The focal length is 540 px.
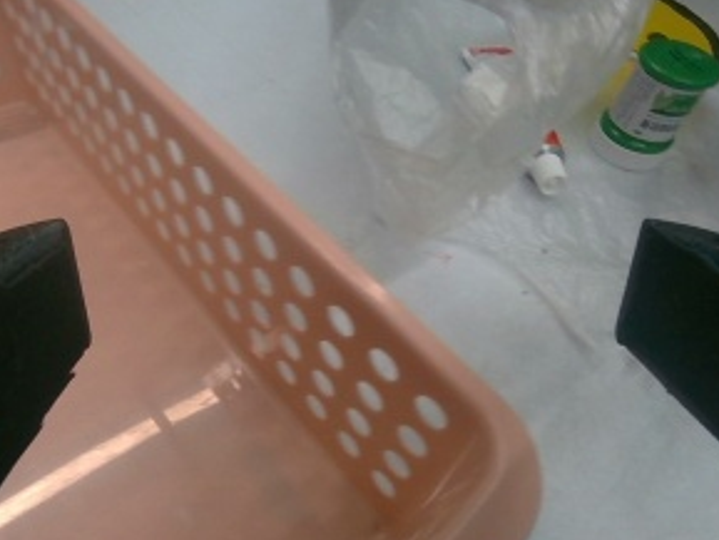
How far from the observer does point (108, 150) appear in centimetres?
20.5

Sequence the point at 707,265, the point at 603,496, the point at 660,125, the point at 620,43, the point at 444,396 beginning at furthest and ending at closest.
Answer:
the point at 660,125
the point at 603,496
the point at 620,43
the point at 444,396
the point at 707,265

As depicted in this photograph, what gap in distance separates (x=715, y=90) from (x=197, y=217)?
0.350 metres

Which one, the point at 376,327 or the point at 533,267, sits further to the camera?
the point at 533,267

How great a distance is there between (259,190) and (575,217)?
0.185m

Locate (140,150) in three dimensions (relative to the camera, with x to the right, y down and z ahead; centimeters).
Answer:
(-7.5, -4.1, 18.0)

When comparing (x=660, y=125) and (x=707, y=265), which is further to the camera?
(x=660, y=125)

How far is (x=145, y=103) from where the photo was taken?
160 millimetres

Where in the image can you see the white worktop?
(658,496)

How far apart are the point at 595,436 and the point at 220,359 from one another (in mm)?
139

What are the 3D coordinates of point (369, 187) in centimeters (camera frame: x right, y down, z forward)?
(0.4, -4.0, 26.2)

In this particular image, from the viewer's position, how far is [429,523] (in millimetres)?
120

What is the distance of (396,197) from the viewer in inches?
10.29

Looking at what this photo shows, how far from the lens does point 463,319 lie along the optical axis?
22.4cm

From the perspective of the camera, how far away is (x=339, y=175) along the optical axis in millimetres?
263

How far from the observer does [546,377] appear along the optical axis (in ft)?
0.700

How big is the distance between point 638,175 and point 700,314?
25.5cm

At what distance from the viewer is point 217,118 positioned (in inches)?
10.87
